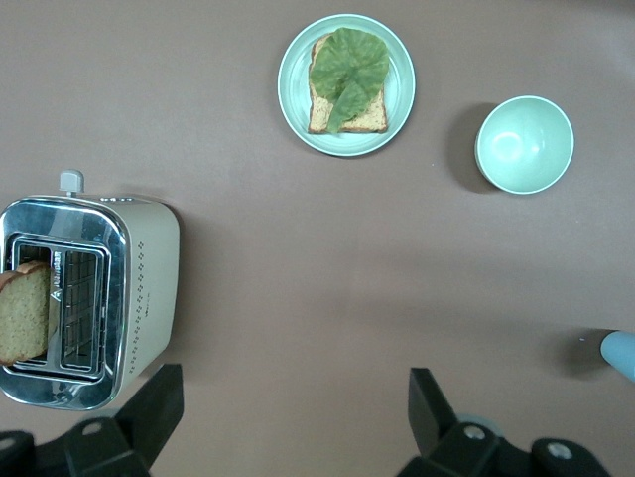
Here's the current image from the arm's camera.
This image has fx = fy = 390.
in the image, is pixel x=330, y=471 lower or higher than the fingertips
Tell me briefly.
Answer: In the image, pixel x=330, y=471 appears lower than the fingertips.
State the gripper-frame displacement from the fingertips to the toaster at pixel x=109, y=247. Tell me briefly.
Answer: That's 227 millimeters to the left, 33 millimeters up and 269 millimeters forward.
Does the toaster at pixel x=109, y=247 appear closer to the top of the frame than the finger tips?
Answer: Yes.
